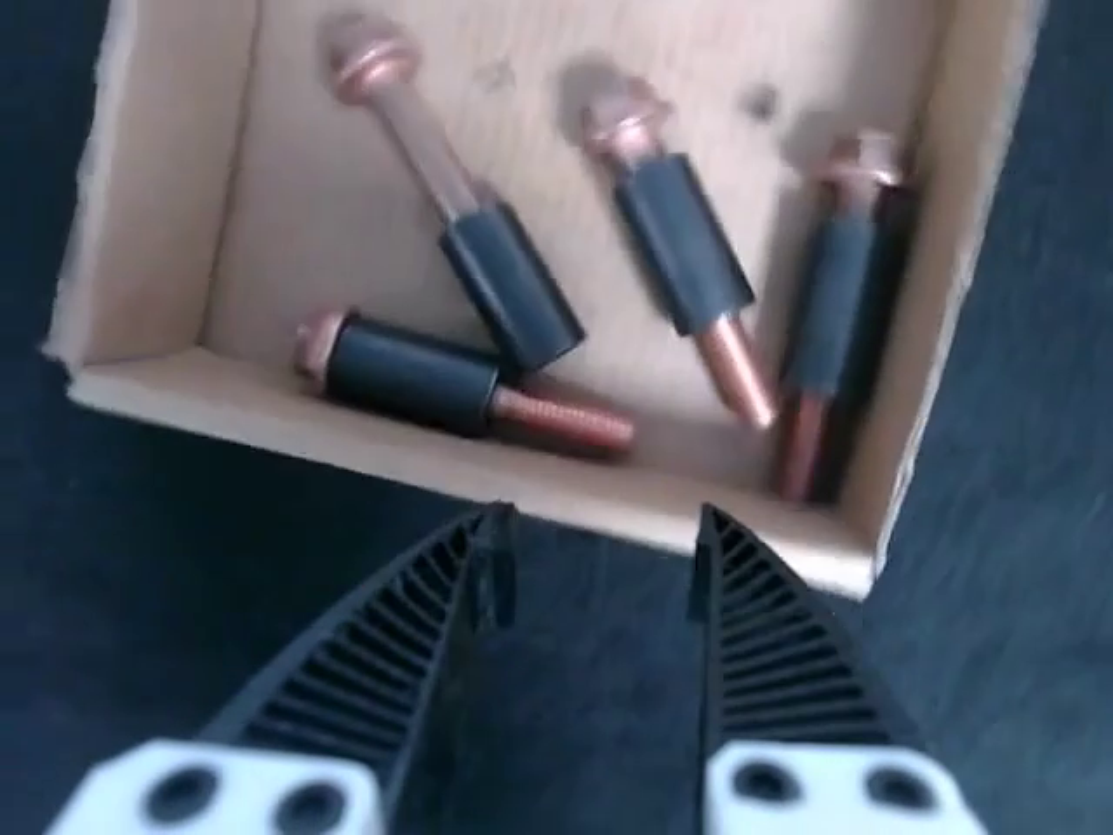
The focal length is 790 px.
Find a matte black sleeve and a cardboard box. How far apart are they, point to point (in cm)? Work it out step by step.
Matte black sleeve: pixel (666, 209), depth ≈ 17.4 cm
Cardboard box: pixel (249, 204), depth ≈ 18.9 cm
Difference in the image plane ≈ 9.7 cm
Depth difference = 18.9 - 17.4 = 1.5 cm
Straight-line distance = √(difference in the image plane² + depth difference²) = √(9.7² + 1.5²) = 9.8 cm
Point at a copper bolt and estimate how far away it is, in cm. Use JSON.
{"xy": [373, 56], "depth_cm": 17.7}
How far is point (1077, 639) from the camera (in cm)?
18.0
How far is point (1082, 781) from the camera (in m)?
0.183
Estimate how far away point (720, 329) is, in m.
0.176
